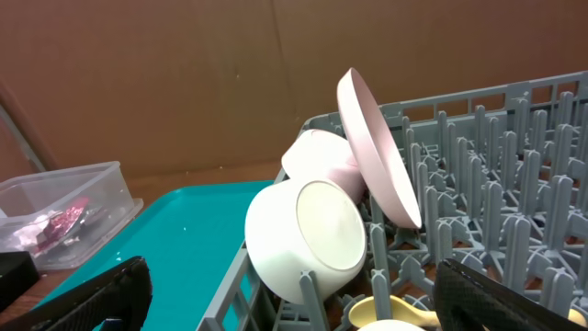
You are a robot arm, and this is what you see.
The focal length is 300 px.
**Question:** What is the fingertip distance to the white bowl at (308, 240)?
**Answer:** I estimate 0.141 m.

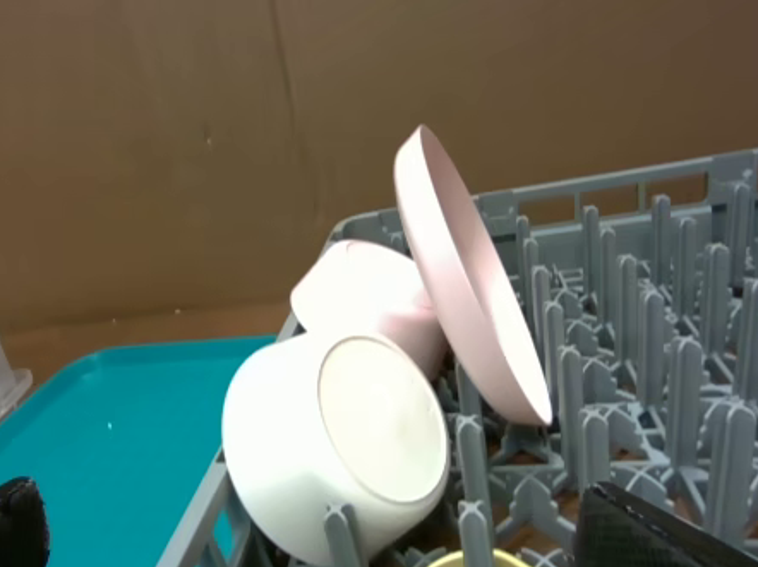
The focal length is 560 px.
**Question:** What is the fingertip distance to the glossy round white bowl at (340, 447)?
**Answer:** I estimate 0.141 m.

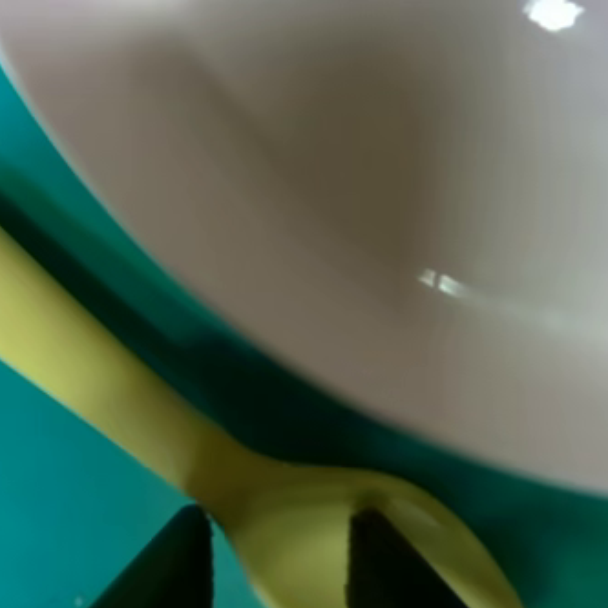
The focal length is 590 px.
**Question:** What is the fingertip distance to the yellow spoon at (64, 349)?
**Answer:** I estimate 0.046 m.

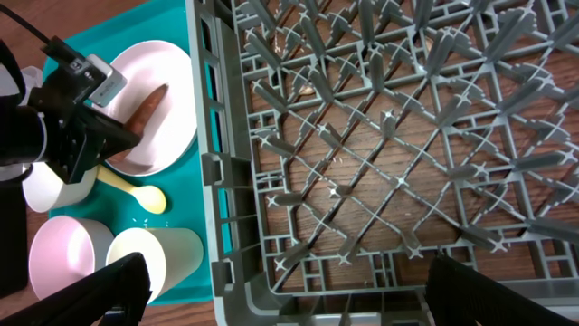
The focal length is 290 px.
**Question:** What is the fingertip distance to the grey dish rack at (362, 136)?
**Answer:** I estimate 0.242 m.

